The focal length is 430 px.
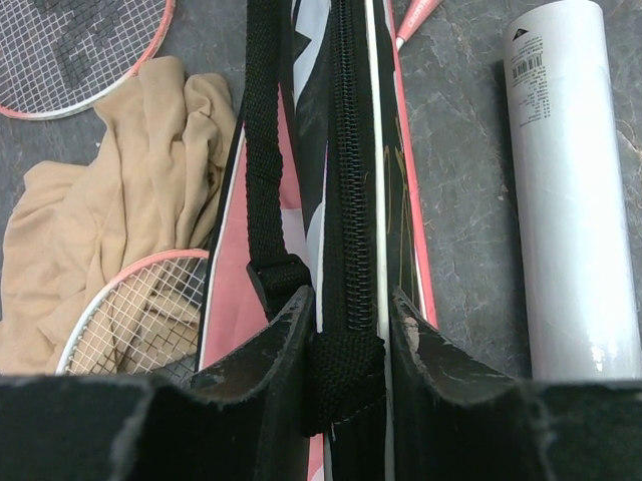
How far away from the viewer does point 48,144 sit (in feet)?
1.493

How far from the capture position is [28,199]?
415 millimetres

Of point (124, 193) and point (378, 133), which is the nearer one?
point (378, 133)

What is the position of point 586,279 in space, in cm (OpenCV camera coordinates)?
(16.2, 2.3, 25.0)

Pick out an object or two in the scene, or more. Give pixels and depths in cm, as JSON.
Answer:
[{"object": "black cover", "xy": [356, 150], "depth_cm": 13.5}]

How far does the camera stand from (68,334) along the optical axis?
0.371m

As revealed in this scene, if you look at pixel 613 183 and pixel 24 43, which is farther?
pixel 24 43

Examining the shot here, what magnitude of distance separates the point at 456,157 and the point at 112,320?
30.5 centimetres

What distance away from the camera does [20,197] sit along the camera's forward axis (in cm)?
45.9

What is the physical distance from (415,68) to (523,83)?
0.101m

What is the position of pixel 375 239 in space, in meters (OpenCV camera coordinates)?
(0.017, 0.000, 0.129)

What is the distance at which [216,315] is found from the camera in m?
0.335

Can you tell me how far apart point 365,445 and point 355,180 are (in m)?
0.074

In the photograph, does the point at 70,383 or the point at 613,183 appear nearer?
the point at 70,383

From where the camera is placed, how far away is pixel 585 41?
257 mm

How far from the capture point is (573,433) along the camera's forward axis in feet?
0.097

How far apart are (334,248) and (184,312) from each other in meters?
0.262

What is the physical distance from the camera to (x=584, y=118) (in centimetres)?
25.4
